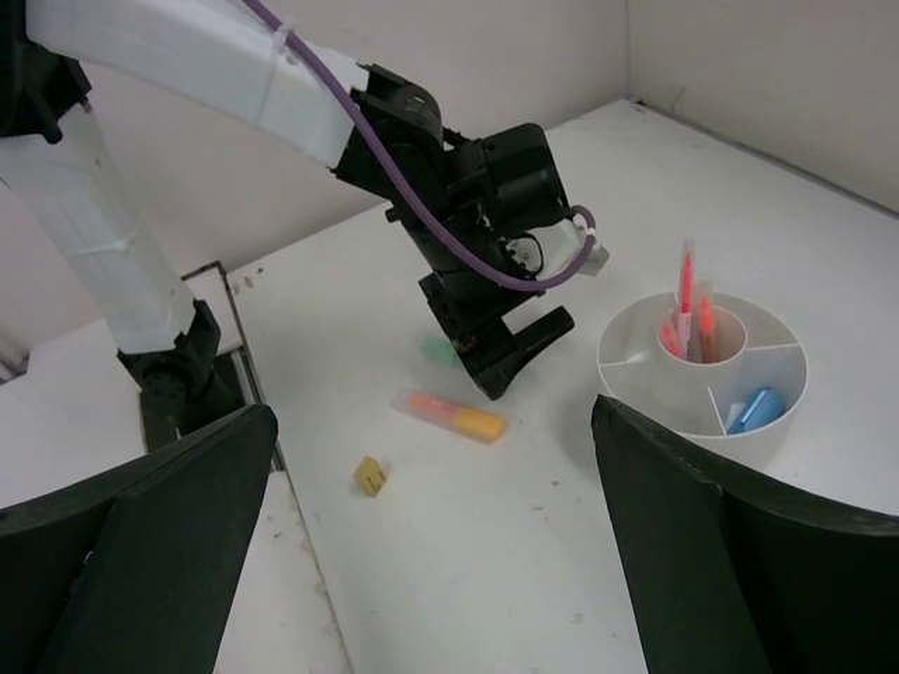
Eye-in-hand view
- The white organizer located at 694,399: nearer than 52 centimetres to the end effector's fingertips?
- Yep
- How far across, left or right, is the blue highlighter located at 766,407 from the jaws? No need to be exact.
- Right 24 centimetres
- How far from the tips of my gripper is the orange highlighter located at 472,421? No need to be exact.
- Approx. 37 centimetres
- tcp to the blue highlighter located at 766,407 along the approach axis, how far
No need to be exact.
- Approx. 15 centimetres
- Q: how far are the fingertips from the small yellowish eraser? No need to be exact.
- Approx. 35 centimetres
